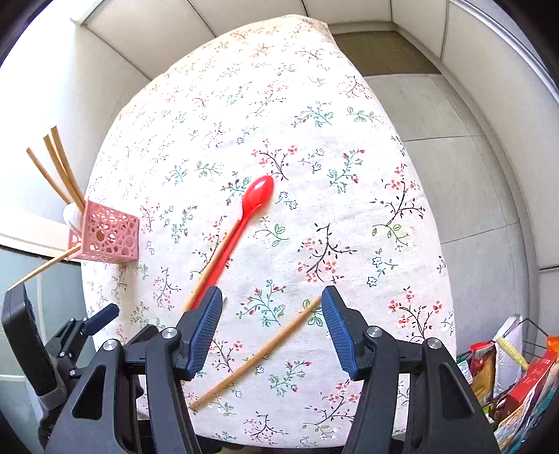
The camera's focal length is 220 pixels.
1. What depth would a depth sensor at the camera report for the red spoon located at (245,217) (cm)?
22.6 cm
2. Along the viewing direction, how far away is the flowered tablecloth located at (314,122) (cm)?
22.0 cm
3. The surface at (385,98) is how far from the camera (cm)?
52.8 cm
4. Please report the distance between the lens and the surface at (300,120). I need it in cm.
22.7 cm
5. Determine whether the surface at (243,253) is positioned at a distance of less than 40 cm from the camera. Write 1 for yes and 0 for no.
1
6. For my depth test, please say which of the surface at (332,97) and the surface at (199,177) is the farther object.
The surface at (199,177)
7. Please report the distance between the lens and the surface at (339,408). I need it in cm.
15.8 cm
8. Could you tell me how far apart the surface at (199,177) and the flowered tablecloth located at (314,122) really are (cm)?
16.1 cm
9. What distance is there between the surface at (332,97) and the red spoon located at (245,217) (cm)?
18.5 cm
